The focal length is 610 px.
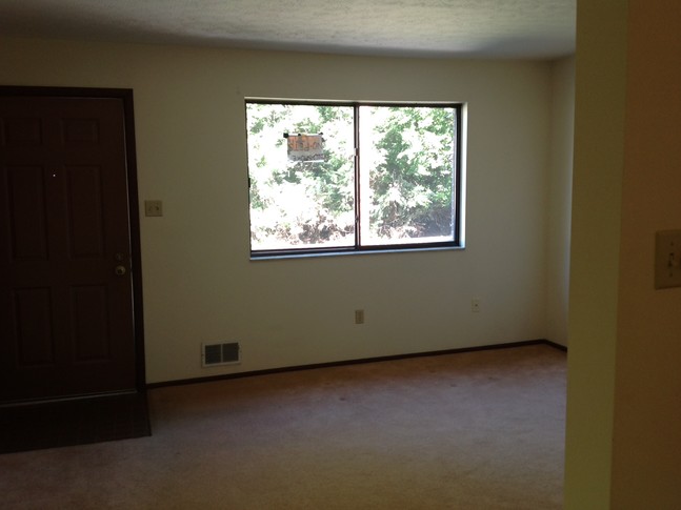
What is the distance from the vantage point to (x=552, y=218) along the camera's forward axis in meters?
5.06

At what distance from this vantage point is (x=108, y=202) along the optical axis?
13.2ft

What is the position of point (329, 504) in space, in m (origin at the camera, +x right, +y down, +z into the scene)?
(-0.05, 1.10, 2.66)

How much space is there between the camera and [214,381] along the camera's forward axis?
14.2 feet

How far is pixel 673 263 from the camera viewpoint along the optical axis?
1190mm

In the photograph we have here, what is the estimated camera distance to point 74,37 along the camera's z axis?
377cm

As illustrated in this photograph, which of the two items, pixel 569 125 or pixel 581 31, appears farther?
pixel 569 125

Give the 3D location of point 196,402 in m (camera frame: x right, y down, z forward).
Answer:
(-0.94, 0.96, 3.94)

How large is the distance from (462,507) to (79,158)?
10.2 feet

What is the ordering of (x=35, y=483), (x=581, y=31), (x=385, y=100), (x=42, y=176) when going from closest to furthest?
(x=581, y=31), (x=35, y=483), (x=42, y=176), (x=385, y=100)

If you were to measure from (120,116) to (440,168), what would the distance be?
7.96 feet

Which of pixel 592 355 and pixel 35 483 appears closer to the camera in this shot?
pixel 592 355

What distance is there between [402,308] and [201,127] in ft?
6.71

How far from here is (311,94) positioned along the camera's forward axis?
437cm

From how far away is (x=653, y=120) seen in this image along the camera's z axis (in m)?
1.14

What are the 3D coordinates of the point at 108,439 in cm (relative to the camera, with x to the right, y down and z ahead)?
(-130, 103, 340)

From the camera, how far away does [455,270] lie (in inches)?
193

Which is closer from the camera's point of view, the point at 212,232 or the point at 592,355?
the point at 592,355

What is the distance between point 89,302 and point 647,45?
12.3 feet

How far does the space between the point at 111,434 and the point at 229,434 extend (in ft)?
2.25

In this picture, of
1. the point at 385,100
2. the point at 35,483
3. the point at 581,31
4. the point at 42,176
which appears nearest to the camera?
the point at 581,31

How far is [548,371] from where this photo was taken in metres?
4.48

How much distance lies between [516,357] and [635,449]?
12.3 feet
